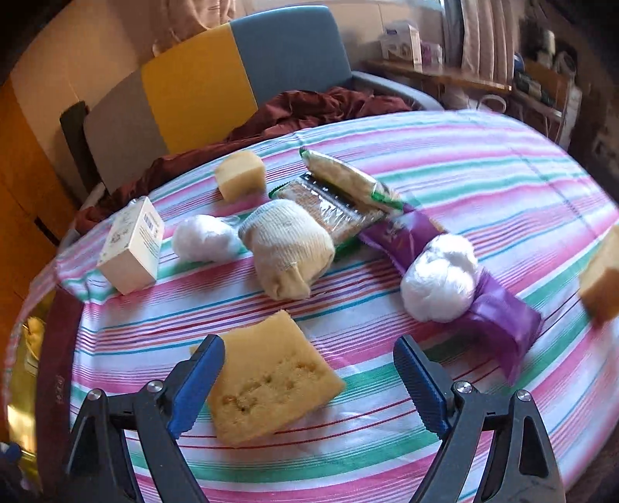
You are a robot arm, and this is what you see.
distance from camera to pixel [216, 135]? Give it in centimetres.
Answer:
Roughly 72 cm.
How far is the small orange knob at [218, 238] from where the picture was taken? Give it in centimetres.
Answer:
No small orange knob visible.
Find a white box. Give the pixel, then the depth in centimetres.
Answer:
[132, 248], 18 cm
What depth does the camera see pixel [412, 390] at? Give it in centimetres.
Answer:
Roughly 9 cm.
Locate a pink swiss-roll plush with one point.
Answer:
Not in frame.
